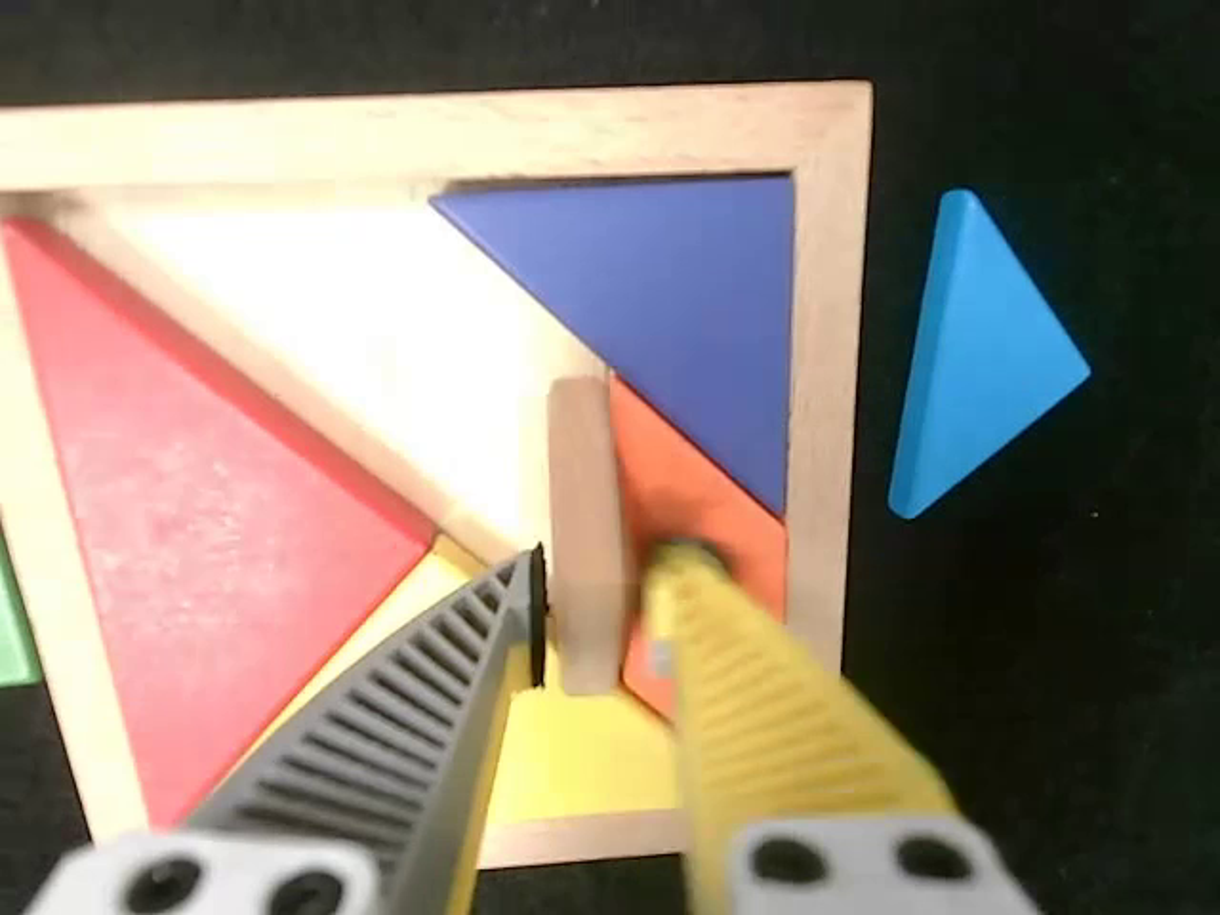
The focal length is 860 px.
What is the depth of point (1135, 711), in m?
0.139
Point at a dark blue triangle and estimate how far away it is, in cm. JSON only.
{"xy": [658, 284], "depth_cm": 11.3}
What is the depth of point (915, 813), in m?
0.079
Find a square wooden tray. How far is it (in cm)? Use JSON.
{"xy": [833, 284], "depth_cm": 11.3}
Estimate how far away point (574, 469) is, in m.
0.113
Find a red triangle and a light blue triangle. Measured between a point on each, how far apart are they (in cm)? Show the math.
Red triangle: at (182, 517), depth ≈ 11.9 cm
Light blue triangle: at (973, 353), depth ≈ 11.7 cm
Offset in the image plane ≈ 10.9 cm
Depth offset = 11.9 − 11.7 = 0.2 cm
Distance = √(offset in the image plane² + depth offset²) = √(10.9² + 0.2²) = 10.9 cm
